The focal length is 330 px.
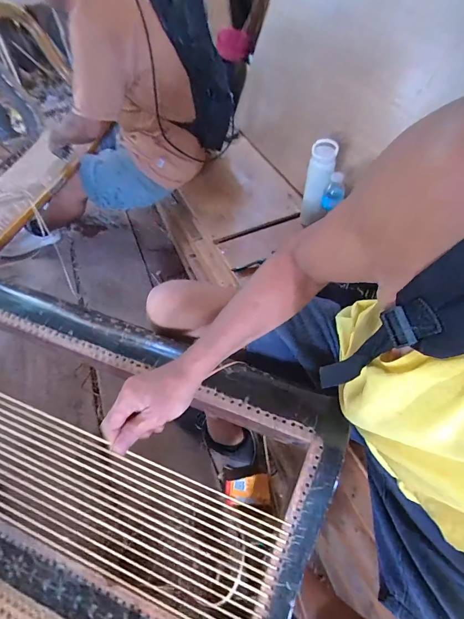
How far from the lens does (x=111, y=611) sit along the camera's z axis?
0.441 meters

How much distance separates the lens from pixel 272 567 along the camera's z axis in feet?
1.463

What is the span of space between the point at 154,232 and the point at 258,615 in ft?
4.202

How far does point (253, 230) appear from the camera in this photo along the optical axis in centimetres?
96.6

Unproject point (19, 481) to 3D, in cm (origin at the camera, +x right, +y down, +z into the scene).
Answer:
(-33.7, 27.3, 52.1)

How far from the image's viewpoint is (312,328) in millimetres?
556

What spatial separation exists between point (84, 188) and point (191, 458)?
894mm

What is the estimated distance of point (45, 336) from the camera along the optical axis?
0.531 metres

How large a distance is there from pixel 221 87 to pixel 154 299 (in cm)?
80.3

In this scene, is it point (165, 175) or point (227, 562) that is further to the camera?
point (165, 175)

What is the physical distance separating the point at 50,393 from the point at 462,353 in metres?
1.157

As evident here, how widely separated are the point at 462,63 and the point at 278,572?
996 millimetres

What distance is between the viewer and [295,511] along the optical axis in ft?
1.436

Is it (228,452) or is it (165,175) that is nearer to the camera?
(228,452)

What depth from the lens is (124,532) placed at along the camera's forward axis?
0.484 metres

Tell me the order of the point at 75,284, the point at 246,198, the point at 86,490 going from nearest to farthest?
the point at 86,490 → the point at 246,198 → the point at 75,284

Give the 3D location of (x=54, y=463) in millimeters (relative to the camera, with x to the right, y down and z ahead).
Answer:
(-282, 245, 523)

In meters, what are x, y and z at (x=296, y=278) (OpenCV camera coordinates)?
(0.084, -0.041, 0.426)

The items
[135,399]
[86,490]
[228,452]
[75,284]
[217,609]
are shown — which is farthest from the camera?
[75,284]

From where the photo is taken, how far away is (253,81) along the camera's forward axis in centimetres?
109.4

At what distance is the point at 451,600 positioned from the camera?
0.391 metres

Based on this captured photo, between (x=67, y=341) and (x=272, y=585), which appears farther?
(x=67, y=341)

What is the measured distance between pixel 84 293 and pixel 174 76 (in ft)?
2.532
